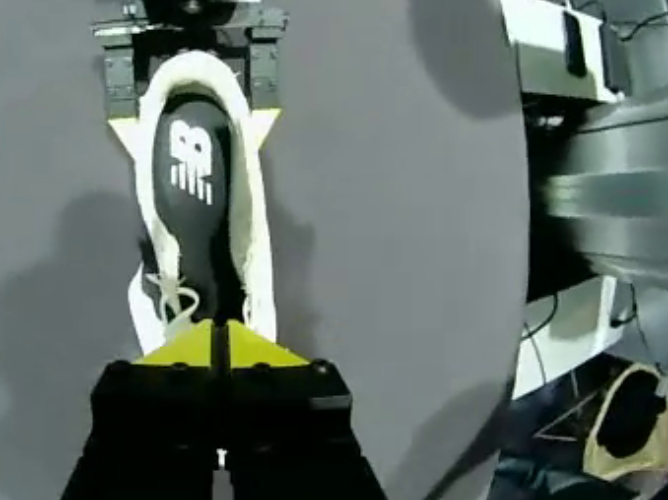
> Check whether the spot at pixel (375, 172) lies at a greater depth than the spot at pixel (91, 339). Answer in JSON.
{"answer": true}
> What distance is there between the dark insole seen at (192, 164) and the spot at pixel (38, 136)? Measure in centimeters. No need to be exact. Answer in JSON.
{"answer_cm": 14}
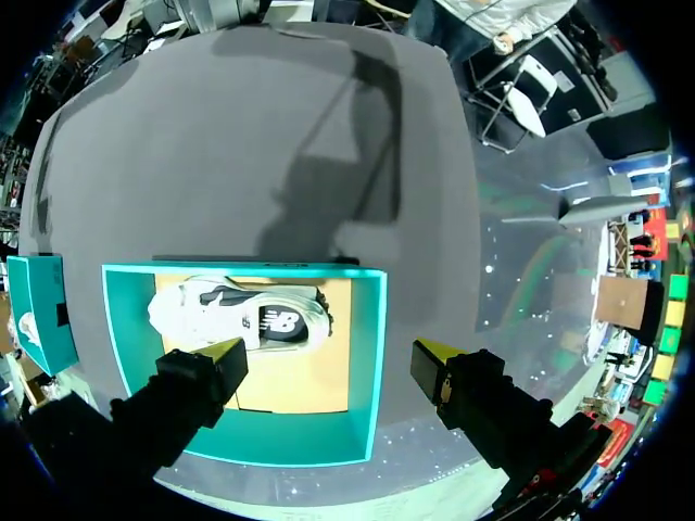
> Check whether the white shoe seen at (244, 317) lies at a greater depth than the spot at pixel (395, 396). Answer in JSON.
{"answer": false}
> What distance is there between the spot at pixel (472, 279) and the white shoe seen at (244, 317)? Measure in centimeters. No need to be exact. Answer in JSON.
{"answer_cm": 43}
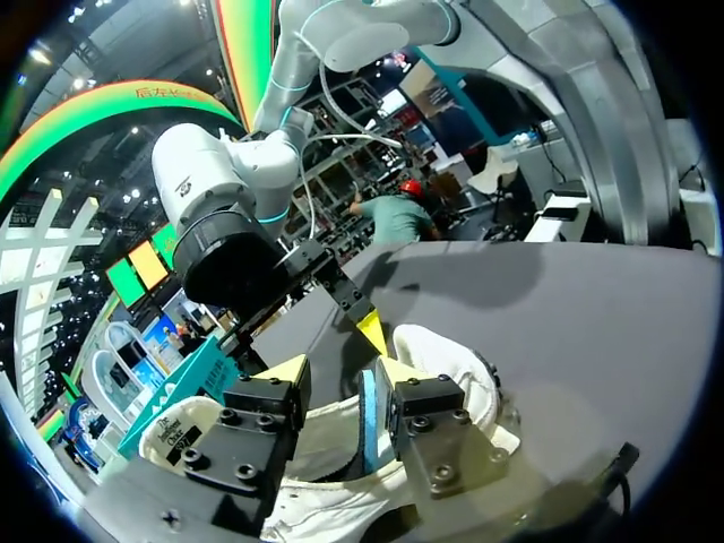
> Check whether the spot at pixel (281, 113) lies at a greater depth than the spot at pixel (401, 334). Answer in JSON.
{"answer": true}
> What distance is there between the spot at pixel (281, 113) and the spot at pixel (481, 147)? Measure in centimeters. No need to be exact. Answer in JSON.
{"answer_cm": 341}
